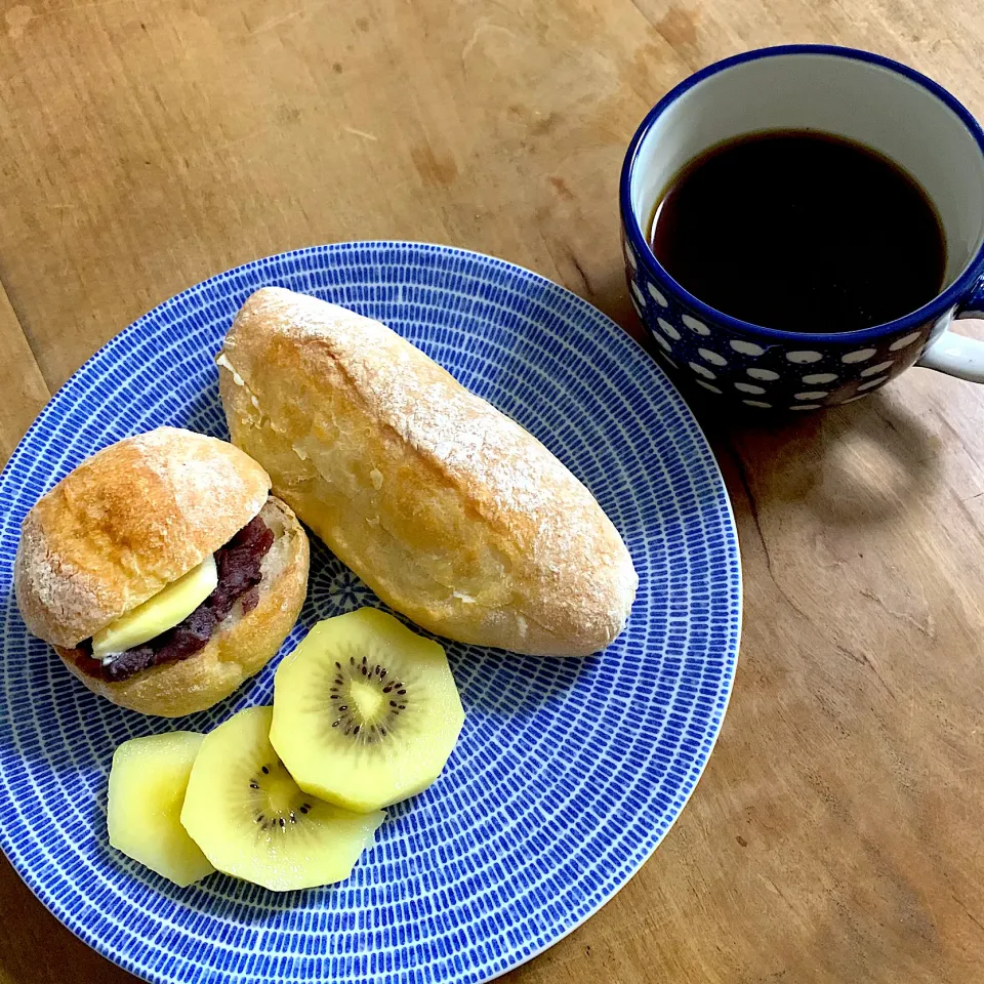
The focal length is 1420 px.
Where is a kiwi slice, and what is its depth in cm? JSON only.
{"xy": [268, 814], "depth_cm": 36.0}
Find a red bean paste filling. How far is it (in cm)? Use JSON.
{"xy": [202, 618], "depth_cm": 36.4}
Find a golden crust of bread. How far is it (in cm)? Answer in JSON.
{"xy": [422, 482], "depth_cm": 36.2}
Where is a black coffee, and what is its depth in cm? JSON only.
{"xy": [801, 233], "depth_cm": 36.9}
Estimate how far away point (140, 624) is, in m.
0.356
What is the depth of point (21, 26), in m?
0.443
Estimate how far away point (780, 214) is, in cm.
37.2
